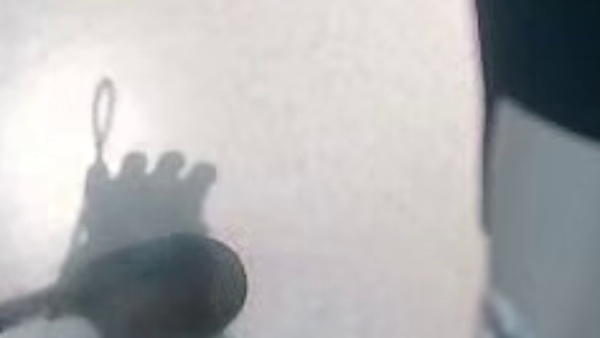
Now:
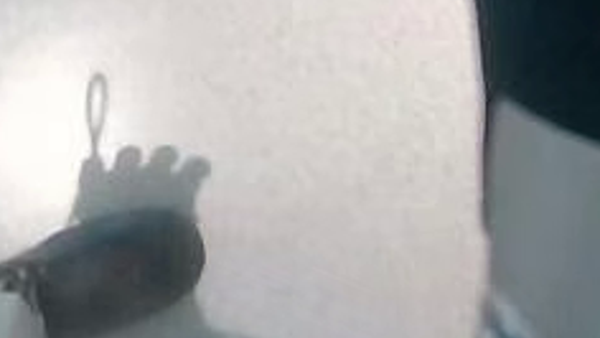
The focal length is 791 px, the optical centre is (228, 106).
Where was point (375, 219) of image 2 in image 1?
[419, 236]
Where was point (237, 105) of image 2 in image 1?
[276, 118]
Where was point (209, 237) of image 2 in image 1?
[249, 254]
